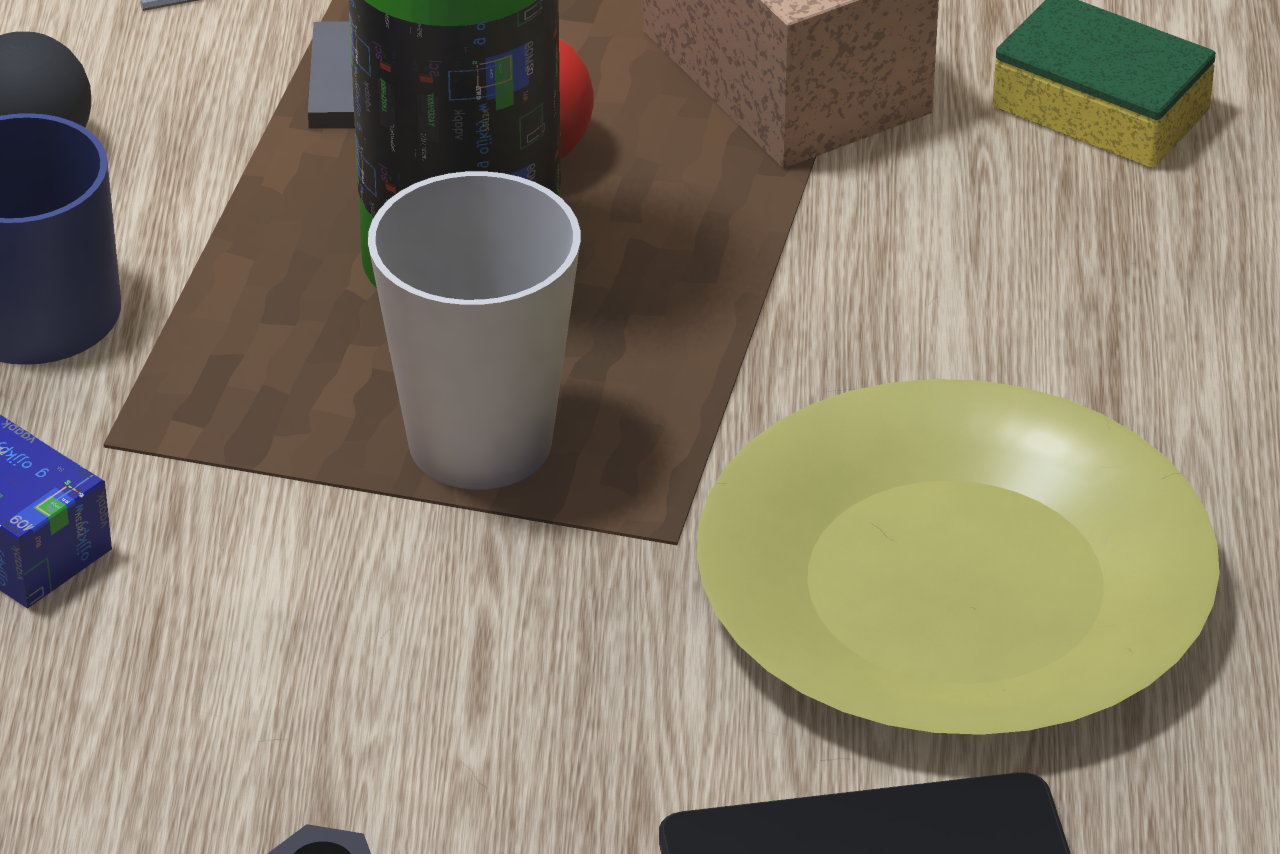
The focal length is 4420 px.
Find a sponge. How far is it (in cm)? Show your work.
Position in the image: (1104, 79)
Opposite edges: (1003, 41), (1202, 116)
Span in pixels = sqrt((1202 - 1003)^2 + (116 - 41)^2) = 213 px
True span ≈ 9.6 cm
Depth = focal length * true span / span in pixels = 4420 * 9.6 / 213 = 199.2 cm
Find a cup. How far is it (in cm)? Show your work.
Position in the image: (476, 350)
Opposite edges: (461, 172), (522, 479)
Span in pixels = sqrt((522 - 461)^2 + (479 - 172)^2) = 313 px
True span ≈ 13.0 cm
Depth = focal length * true span / span in pixels = 4420 * 13.0 / 313 = 183.6 cm
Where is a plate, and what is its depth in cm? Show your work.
Position in the image: (958, 556)
Opposite edges: (697, 546), (1218, 566)
Span in pixels = sqrt((1218 - 697)^2 + (566 - 546)^2) = 521 px
True span ≈ 20.8 cm
Depth = focal length * true span / span in pixels = 4420 * 20.8 / 521 = 176.5 cm
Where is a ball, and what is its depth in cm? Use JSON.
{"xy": [42, 78], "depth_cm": 195.5}
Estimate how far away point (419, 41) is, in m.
1.817
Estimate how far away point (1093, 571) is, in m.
1.789
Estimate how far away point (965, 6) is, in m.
2.087
